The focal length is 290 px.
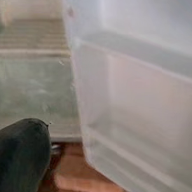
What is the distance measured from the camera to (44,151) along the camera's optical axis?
0.097 m

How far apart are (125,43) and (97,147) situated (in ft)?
0.903

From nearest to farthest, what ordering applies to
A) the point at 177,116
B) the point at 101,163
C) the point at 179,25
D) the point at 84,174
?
the point at 179,25 < the point at 177,116 < the point at 101,163 < the point at 84,174

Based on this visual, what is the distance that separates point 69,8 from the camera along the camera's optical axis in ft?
1.707

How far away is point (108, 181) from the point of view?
79.9 cm

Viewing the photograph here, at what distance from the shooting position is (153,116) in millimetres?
594

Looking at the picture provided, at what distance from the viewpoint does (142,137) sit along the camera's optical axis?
0.658 metres

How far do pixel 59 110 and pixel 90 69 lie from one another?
0.386 meters

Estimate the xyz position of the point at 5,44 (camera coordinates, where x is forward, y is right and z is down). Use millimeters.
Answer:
(877, -265, -152)

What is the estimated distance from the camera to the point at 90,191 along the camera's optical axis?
826 mm

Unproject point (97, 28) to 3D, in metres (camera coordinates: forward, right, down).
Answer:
(0.565, 0.004, -0.131)

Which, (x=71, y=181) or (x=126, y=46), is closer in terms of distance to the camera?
(x=126, y=46)

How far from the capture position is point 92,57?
587 mm

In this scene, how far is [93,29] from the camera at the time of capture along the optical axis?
56.0cm

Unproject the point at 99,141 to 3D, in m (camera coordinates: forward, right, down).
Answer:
(0.659, 0.009, 0.105)

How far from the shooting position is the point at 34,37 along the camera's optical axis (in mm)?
907

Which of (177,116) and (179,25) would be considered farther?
(177,116)

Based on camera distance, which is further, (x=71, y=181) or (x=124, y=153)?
(x=71, y=181)

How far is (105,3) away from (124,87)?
0.182 metres

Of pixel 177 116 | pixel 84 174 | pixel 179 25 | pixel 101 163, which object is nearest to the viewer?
pixel 179 25

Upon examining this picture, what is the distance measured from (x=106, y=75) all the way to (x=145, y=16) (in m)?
0.183

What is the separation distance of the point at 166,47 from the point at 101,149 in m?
0.299
